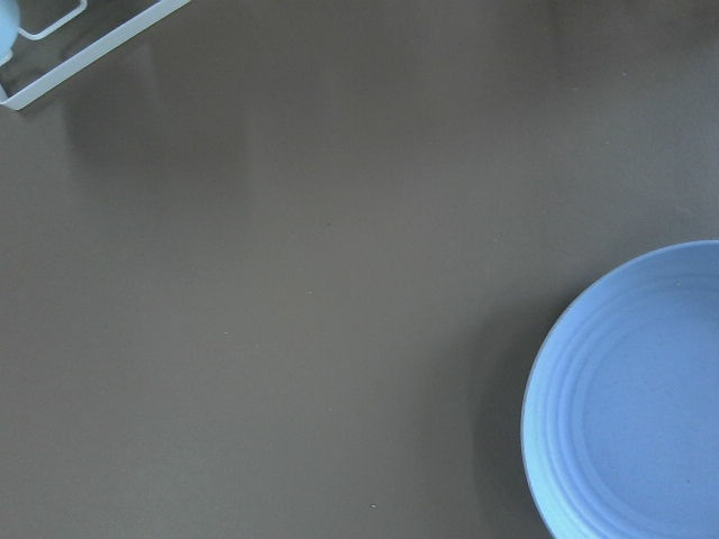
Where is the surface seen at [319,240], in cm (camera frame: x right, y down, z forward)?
(-2.6, -2.1, 34.0)

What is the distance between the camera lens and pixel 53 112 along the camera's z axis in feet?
1.144

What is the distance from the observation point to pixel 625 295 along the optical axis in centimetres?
32.0

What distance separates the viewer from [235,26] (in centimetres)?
34.2

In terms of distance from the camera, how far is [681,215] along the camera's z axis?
1.082 ft

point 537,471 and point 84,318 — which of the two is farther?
point 84,318

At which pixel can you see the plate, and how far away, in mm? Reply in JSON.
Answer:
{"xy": [640, 392], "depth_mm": 332}

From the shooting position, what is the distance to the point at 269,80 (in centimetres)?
34.1

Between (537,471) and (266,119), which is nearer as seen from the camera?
(537,471)

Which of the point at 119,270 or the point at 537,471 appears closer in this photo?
the point at 537,471

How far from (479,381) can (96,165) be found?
11.40 inches

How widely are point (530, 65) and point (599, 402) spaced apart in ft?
0.719

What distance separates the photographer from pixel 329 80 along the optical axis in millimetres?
339

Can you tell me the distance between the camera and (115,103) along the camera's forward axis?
34.6 cm

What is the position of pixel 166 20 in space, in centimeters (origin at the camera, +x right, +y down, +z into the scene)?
(-12.8, -16.6, 34.4)

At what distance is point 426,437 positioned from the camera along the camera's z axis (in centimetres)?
33.8

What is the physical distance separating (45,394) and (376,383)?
0.223m

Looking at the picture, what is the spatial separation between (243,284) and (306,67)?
0.147 metres
